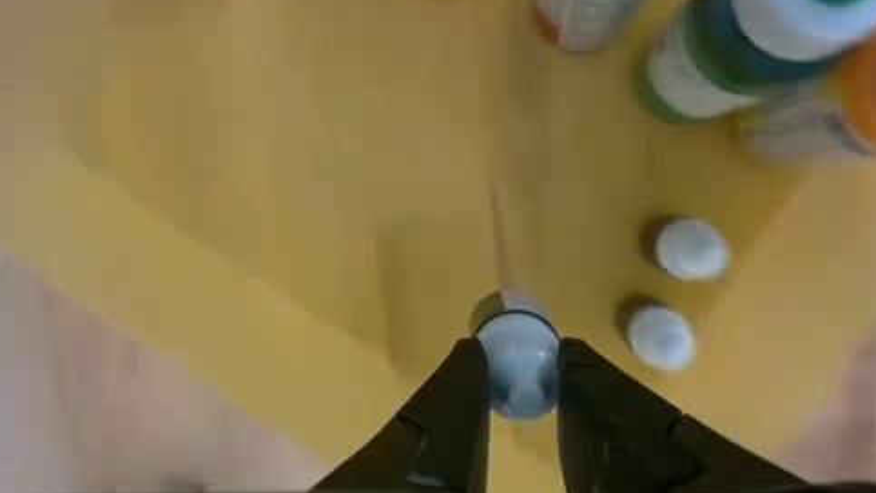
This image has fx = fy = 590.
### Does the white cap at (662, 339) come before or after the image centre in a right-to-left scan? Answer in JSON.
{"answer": "before"}

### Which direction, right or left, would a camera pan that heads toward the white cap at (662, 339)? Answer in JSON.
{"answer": "right"}

